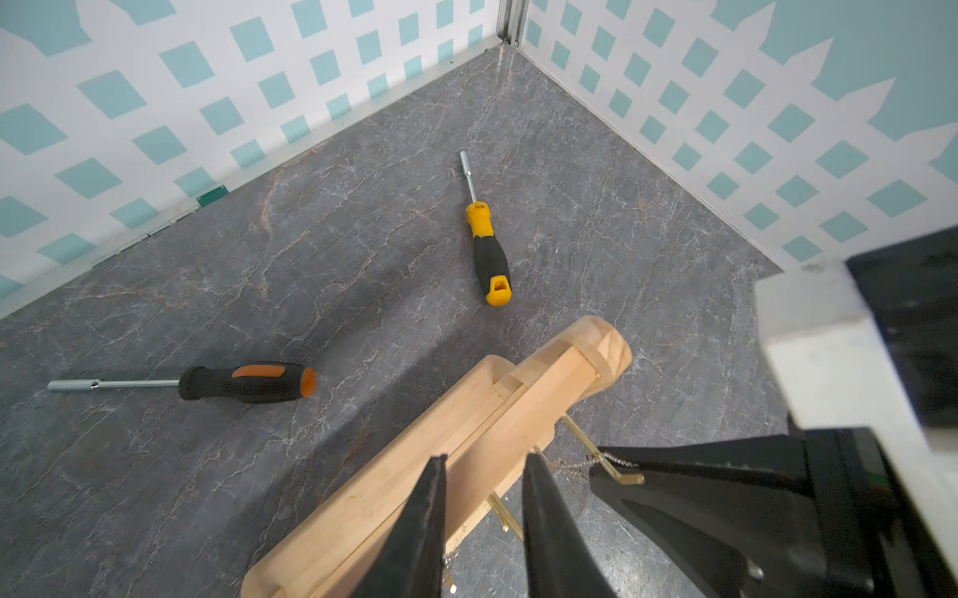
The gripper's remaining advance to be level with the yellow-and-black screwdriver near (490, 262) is 24.3 centimetres.
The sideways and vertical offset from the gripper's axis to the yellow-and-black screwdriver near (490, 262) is 0.8 centimetres to the right and 3.8 centimetres down.
